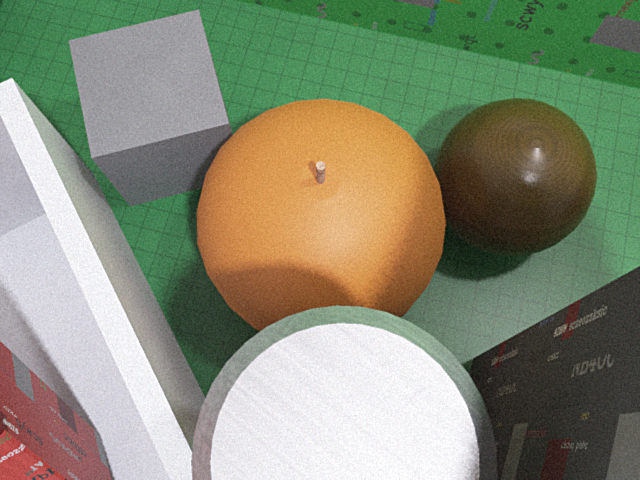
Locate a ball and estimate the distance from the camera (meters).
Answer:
[515, 176], 0.211 meters

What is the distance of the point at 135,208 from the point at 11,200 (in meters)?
0.05

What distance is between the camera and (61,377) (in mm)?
243

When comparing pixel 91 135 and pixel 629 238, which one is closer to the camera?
pixel 91 135

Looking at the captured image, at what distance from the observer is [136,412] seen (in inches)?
9.41

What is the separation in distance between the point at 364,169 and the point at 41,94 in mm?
166

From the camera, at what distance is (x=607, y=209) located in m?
0.27

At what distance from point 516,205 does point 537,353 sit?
2.51 inches

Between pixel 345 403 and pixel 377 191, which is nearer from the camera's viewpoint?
pixel 345 403

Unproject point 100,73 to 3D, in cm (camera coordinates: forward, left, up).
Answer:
(23.0, 7.7, 5.8)

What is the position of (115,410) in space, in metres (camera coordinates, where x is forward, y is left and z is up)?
(0.239, 0.074, -0.062)

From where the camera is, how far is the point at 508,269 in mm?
258

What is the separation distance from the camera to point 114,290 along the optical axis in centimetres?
17.9

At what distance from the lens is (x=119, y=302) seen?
0.583 feet

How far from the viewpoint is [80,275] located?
0.591 feet

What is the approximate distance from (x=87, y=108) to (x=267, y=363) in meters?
0.15

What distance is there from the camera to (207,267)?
209 mm

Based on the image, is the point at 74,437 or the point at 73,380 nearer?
the point at 74,437
